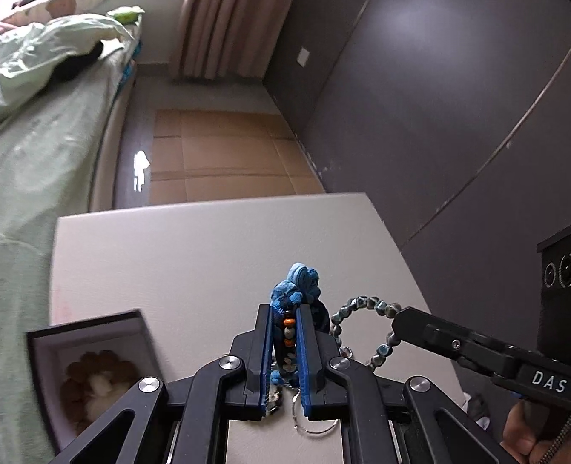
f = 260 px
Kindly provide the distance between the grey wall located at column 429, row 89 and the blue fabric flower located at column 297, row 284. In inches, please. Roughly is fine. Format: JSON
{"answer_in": 29}

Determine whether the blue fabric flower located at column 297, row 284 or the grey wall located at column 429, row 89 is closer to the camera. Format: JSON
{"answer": "blue fabric flower"}

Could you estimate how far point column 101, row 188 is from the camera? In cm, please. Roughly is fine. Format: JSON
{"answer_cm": 49}

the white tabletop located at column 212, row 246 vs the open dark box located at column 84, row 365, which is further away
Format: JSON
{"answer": "white tabletop"}

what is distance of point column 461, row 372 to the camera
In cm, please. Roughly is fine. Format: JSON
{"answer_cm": 55}

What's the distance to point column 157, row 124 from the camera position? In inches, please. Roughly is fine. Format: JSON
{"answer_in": 40}

